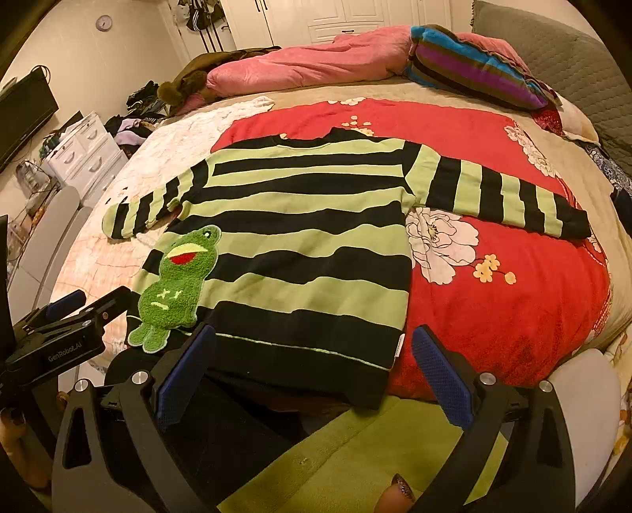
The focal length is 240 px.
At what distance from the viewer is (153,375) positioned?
0.240 ft

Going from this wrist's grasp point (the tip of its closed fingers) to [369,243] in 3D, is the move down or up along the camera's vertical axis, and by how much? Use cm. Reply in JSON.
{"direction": "up", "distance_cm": 5.6}

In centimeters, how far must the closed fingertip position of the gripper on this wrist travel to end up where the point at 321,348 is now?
12.9

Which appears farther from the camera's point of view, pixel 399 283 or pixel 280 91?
pixel 280 91

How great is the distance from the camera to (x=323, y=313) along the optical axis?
0.258 metres

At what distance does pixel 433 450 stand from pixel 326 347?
0.164 metres

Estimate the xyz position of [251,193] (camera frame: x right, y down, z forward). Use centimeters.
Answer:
(-11.0, -11.5, 40.4)

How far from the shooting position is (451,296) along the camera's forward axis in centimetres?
24.5

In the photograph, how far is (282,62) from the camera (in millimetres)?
731

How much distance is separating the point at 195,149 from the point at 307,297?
61.6 centimetres

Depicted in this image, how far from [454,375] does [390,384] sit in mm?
175

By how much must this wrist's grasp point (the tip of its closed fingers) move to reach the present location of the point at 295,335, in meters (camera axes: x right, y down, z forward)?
(-0.022, 0.046, 0.124)

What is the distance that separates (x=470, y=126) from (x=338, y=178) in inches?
16.14

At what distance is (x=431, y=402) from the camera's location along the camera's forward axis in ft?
0.683

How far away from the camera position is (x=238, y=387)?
23.5 cm

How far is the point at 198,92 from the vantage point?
34.45 inches

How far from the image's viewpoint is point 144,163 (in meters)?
0.668

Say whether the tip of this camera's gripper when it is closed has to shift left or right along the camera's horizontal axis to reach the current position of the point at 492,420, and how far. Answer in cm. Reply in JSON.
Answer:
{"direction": "right", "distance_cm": 5.4}

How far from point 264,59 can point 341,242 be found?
996 millimetres

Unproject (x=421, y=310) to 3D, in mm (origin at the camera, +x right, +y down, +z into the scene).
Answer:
(119, 57, 247)

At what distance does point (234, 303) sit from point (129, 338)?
0.533ft

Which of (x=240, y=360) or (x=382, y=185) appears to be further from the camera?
(x=382, y=185)

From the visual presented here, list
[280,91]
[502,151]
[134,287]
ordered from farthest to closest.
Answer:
[280,91] > [502,151] > [134,287]

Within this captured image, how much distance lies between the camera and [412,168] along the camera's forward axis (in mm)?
373

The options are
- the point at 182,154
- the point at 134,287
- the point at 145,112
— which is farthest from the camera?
the point at 145,112

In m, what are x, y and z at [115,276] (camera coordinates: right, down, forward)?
(-0.415, 0.035, 0.381)

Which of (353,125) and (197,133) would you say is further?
(197,133)
